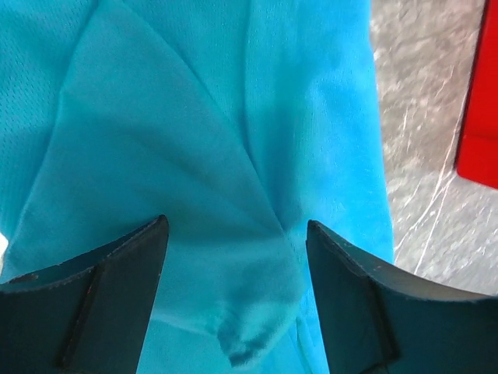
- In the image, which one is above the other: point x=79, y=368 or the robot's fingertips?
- the robot's fingertips
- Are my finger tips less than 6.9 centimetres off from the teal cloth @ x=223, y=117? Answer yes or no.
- yes
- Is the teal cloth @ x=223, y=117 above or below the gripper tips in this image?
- above
